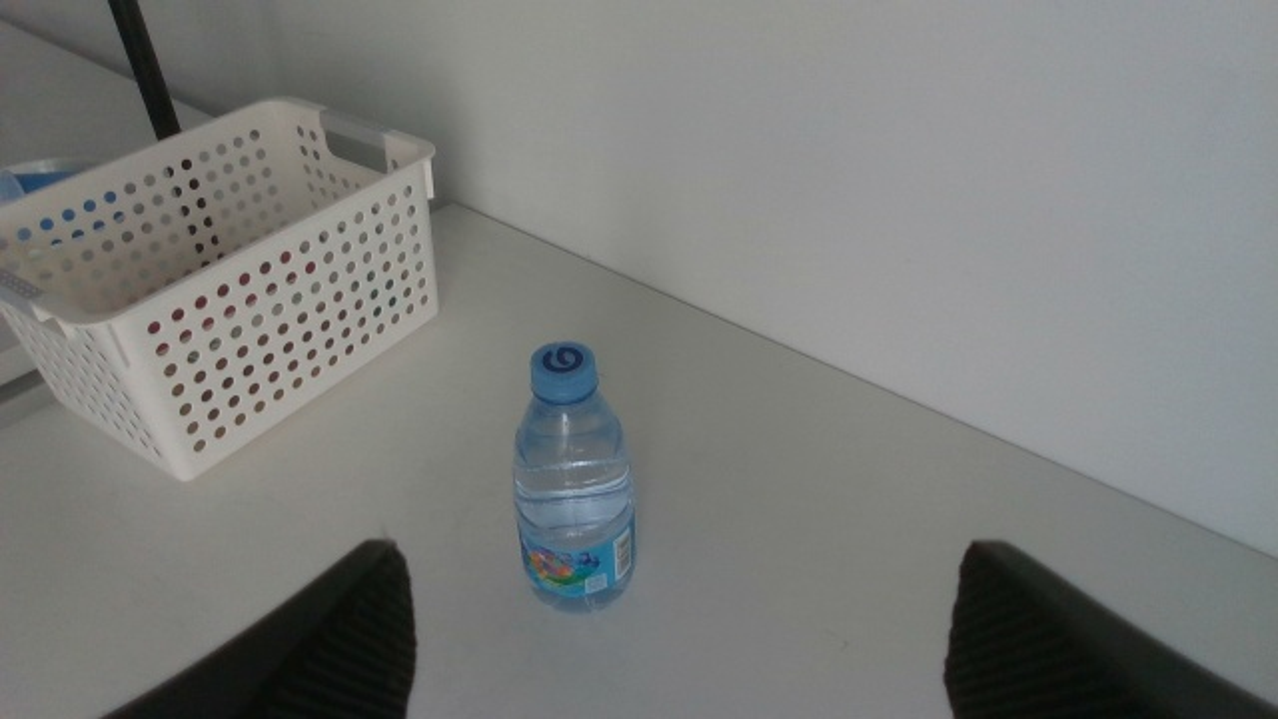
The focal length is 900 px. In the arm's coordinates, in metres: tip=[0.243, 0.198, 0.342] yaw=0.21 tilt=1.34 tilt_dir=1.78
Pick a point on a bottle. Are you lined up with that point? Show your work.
Bottle: at (576, 500)
Spot straight below the gripper: below the image
Error right in the image ≈ -0.039 m
Error up in the image ≈ 0.255 m
Image right, in the arm's axes = (cos(yaw), sin(yaw)) = (cos(0.21), sin(0.21)) = (0.978, 0.208)
Image up, in the arm's axes = (-sin(yaw), cos(yaw)) = (-0.208, 0.978)
Move = error right × image right + error up × image up = -0.039 × (0.978, 0.208) + 0.255 × (-0.208, 0.978) = (-0.091, 0.241) m
New position = tip + move = (0.243, 0.198) + (-0.091, 0.241) = (0.152, 0.439) m
Length of the move = √((-0.091)² + 0.241²) = 0.258 m
Lined up (within 0.02 m)? 0.258 ≥ 0.02, so no
